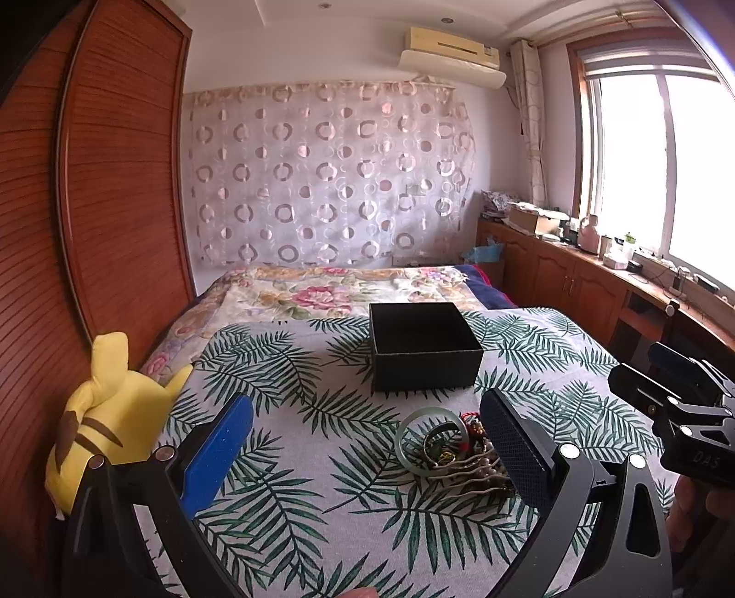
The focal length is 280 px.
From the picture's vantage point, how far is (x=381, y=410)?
0.988 feet

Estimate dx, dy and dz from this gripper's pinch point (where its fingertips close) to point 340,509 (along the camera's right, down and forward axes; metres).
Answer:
(-0.022, 0.130, 0.065)

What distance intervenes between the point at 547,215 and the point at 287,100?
2016mm

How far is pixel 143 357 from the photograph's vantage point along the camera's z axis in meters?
0.772

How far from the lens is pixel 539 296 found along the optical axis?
158.1 cm

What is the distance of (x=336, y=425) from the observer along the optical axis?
0.282 m

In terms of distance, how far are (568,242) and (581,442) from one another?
1.792 meters

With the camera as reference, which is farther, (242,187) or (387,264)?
(387,264)

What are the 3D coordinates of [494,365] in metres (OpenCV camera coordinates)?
(0.181, 0.074, 0.366)

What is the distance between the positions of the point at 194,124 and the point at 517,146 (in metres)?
2.699

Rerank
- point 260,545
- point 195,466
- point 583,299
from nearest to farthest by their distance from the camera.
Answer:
point 195,466 < point 260,545 < point 583,299

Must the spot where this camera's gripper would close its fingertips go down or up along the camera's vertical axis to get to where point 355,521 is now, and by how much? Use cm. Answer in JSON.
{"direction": "down", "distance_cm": 13.5}

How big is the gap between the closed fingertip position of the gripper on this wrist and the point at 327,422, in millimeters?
179

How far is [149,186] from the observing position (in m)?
0.773

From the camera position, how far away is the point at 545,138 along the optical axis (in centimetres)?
160.2

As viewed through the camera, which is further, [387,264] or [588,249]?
[387,264]

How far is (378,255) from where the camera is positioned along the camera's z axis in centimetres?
225.7

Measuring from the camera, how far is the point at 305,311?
43.69 inches

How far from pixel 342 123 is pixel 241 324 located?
6.282ft

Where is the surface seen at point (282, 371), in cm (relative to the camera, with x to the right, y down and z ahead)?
(-11.2, 7.7, 35.8)

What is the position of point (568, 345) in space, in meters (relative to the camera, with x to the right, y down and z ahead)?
(0.352, 0.056, 0.399)

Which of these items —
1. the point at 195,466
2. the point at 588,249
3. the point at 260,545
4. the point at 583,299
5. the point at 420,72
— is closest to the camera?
the point at 195,466

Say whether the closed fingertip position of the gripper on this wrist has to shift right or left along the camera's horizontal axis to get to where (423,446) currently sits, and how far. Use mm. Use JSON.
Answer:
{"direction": "right", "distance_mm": 55}

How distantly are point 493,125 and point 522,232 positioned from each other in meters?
1.062

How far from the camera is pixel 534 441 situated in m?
0.071

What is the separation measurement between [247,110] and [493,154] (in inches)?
79.79

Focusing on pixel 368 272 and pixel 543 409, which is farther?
pixel 368 272
